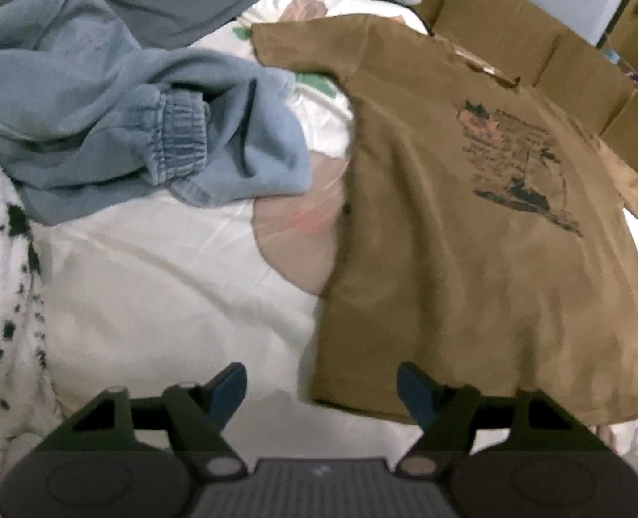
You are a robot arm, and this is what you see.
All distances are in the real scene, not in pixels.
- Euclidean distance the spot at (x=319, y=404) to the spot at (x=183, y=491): 16.8cm
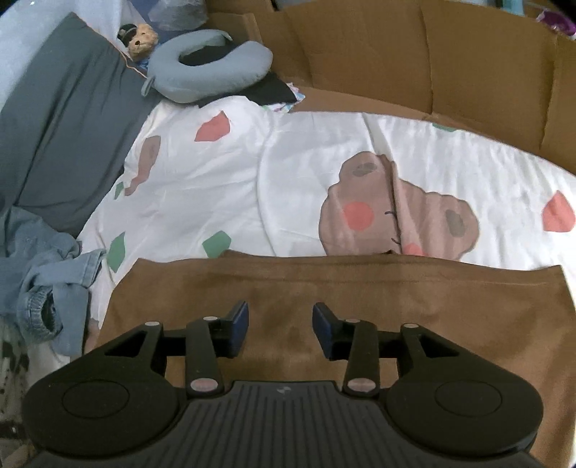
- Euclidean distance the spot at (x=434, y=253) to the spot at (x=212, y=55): 60.4cm
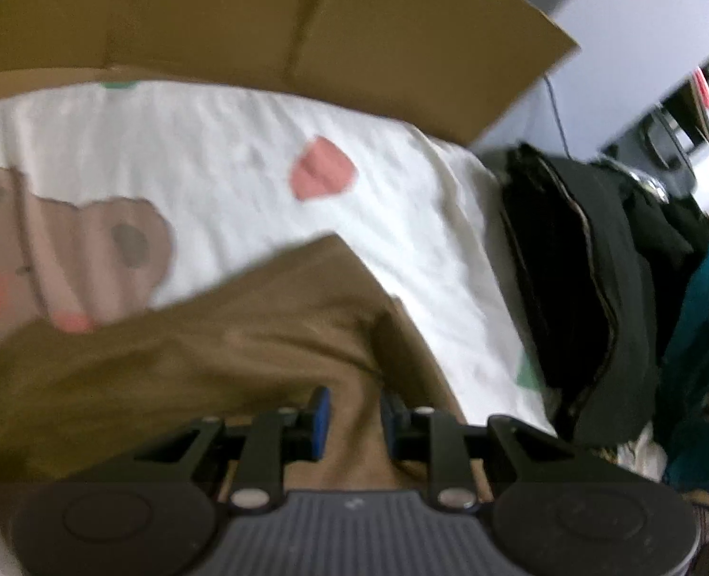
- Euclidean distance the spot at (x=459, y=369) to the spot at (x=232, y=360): 16.4cm
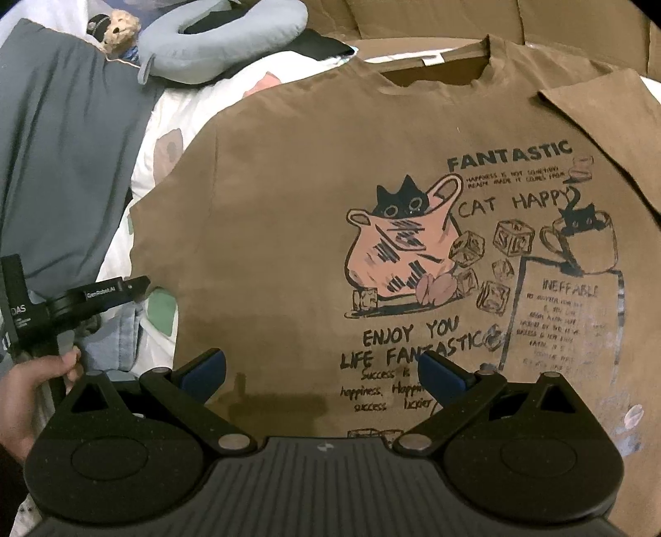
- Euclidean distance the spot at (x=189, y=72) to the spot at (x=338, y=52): 24.0cm
